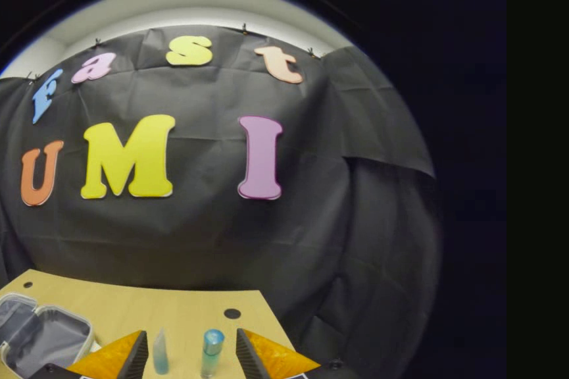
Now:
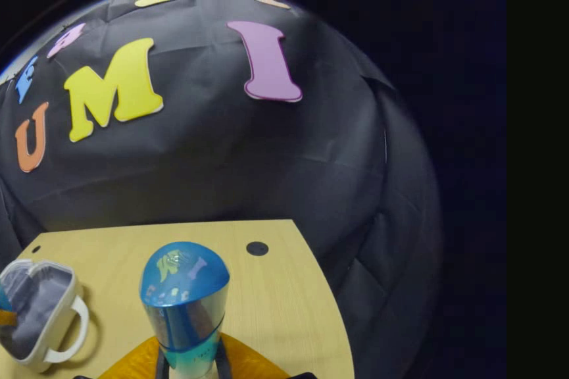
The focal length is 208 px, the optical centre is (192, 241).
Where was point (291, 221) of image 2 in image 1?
[258, 292]
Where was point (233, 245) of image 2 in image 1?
[214, 310]
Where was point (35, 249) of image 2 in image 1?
[27, 284]
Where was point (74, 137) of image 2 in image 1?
[85, 193]
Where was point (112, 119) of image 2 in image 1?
[125, 191]
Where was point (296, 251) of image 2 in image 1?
[263, 316]
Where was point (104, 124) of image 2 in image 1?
[117, 193]
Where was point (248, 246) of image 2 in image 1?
[226, 311]
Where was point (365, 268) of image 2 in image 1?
[322, 325]
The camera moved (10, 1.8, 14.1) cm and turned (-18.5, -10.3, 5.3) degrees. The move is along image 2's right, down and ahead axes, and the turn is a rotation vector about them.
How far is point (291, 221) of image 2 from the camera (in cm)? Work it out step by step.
Match in image 1: (258, 292)
Lens distortion: too large to triangulate
Estimated depth ≈ 60.3 cm
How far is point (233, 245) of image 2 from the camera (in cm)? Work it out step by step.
Match in image 1: (214, 310)
Lens distortion: too large to triangulate
Estimated depth ≈ 53.2 cm
